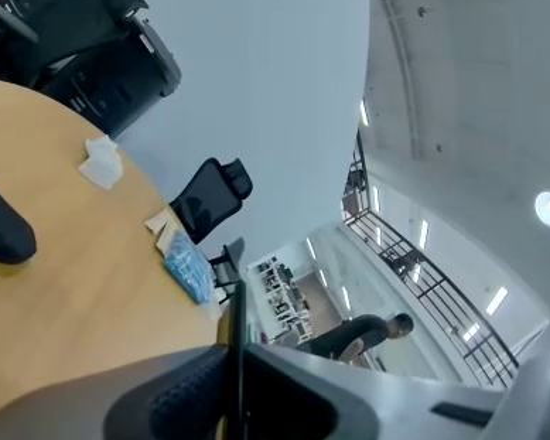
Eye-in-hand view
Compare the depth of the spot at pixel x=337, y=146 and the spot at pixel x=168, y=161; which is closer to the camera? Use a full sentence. Comparing the spot at pixel x=337, y=146 with the spot at pixel x=168, y=161, the nearer to the camera is the spot at pixel x=168, y=161.
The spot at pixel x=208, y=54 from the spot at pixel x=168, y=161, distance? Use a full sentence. Measured point to point, the spot at pixel x=208, y=54 and the spot at pixel x=168, y=161 are 1.07 meters apart.
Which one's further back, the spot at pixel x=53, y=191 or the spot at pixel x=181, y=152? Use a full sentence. Of the spot at pixel x=53, y=191 and the spot at pixel x=181, y=152, the one sitting further away is the spot at pixel x=181, y=152.
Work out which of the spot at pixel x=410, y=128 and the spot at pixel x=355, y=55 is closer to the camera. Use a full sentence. Of the spot at pixel x=410, y=128 and the spot at pixel x=355, y=55, the one in front from the camera's view is the spot at pixel x=355, y=55.
